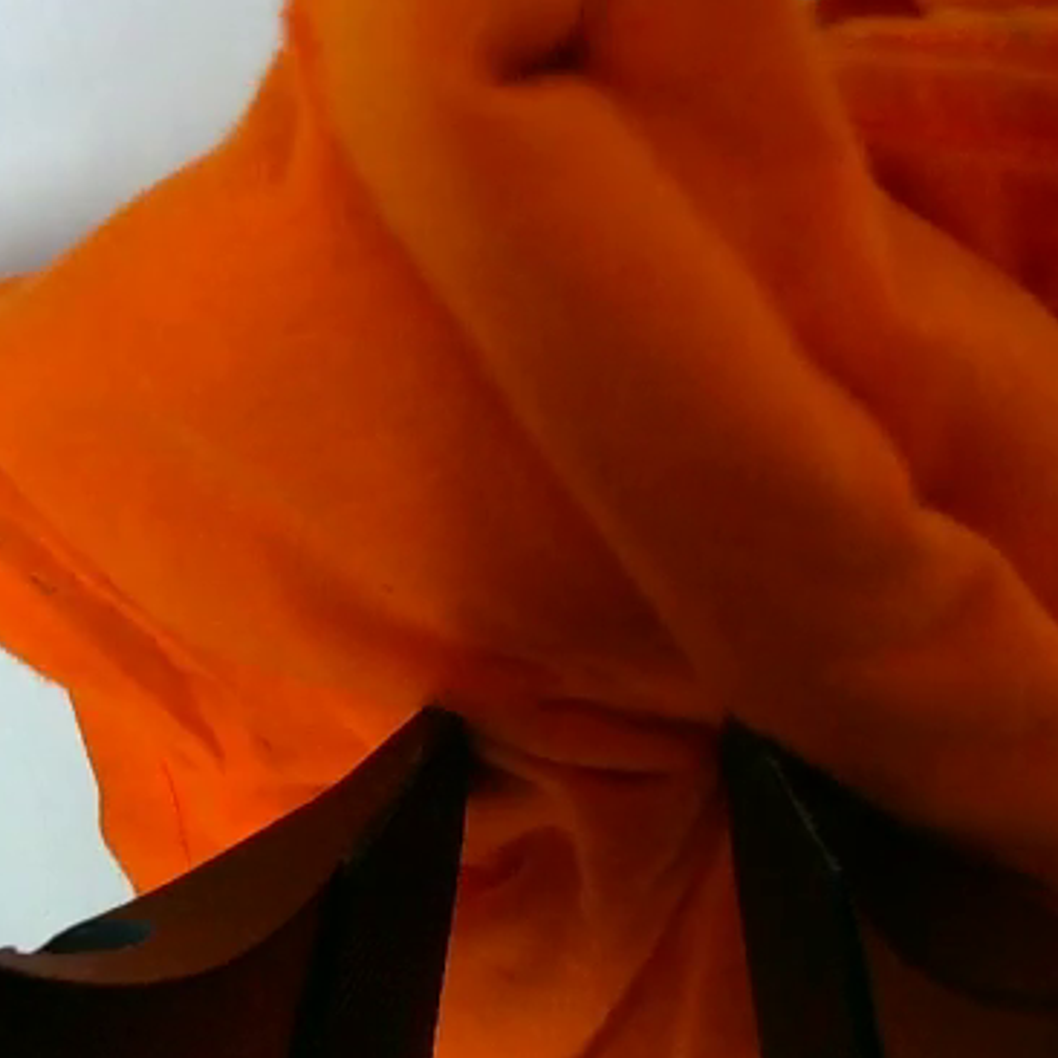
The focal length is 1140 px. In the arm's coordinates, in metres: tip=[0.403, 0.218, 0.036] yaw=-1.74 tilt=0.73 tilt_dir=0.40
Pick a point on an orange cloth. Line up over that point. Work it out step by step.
Orange cloth: pixel (553, 394)
Where the gripper would land: (590, 730)
Gap right in the image ~ 0.006 m (as if seen from straight overhead; perspective puts the point's pixel left of the landing spot)
Gap up in the image ~ 0.046 m
Image right, in the arm's axes = (cos(yaw), sin(yaw)) = (cos(-1.74), sin(-1.74)) = (-0.168, -0.986)
Image up, in the arm's axes = (-sin(yaw), cos(yaw)) = (0.986, -0.168)
Move = gap right * image right + gap up * image up = 0.006 * (-0.168, -0.986) + 0.046 * (0.986, -0.168) = (0.044, -0.014) m
Goal = tip + move = (0.403, 0.218) + (0.044, -0.014) = (0.447, 0.204) m
Distance to move = sqrt(0.044**2 + (-0.014)**2) = 0.046 m
Lined up before moving (within 0.02 m)? 0.046 >= 0.02, so no
